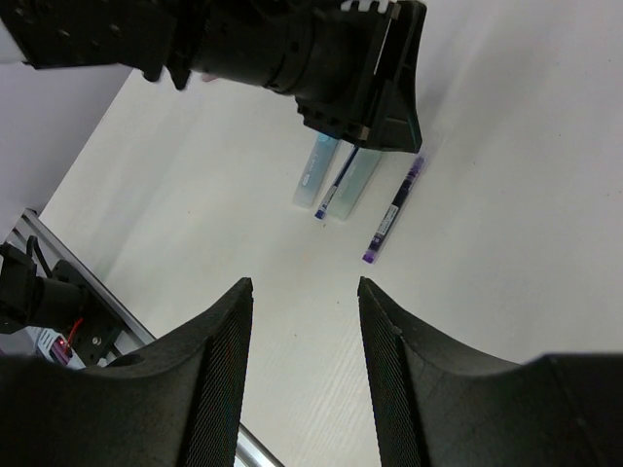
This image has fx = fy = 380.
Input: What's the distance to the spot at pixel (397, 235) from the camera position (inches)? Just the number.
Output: 13.8
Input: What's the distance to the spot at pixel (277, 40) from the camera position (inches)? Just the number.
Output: 8.5
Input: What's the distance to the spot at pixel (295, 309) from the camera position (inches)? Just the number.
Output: 14.7
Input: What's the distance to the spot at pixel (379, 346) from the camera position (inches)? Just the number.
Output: 4.2
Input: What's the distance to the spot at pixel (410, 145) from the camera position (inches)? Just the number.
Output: 12.7
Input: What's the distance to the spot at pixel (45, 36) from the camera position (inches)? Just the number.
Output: 6.7
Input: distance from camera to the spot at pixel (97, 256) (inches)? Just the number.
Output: 21.8
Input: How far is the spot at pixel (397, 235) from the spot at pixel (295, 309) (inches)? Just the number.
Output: 4.8
